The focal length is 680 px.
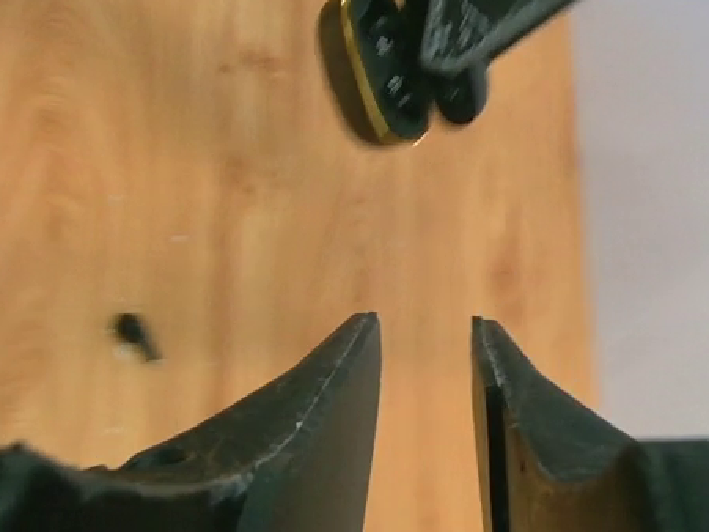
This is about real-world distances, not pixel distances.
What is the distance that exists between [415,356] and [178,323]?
0.624 feet

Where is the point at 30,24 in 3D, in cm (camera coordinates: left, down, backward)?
(16.1, -12.2, -36.3)

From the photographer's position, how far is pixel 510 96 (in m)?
0.668

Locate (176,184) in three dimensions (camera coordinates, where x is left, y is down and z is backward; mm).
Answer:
(99, -46, -402)

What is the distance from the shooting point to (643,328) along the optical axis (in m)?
0.655

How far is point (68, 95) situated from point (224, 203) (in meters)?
0.100

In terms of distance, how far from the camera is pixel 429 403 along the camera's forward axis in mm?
511

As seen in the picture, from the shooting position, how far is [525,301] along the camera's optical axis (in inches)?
24.43

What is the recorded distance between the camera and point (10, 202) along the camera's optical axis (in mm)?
343

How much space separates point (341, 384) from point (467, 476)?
1.492 ft

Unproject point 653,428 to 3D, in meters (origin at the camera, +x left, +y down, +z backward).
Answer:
(-0.294, 0.161, -0.631)

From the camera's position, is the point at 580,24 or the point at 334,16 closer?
the point at 334,16

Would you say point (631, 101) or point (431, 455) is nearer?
point (431, 455)

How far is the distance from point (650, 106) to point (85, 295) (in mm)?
590

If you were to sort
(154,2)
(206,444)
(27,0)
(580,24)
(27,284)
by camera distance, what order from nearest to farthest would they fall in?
(206,444), (27,284), (27,0), (154,2), (580,24)

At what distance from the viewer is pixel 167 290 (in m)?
0.387

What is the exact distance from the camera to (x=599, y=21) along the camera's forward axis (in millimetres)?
756

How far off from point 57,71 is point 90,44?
26 mm

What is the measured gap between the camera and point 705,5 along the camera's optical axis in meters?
0.659

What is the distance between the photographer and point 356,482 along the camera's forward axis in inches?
4.46

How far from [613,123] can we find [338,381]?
0.703m

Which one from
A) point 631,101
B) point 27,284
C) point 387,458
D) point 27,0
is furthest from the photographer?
point 631,101

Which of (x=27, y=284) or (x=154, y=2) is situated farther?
(x=154, y=2)
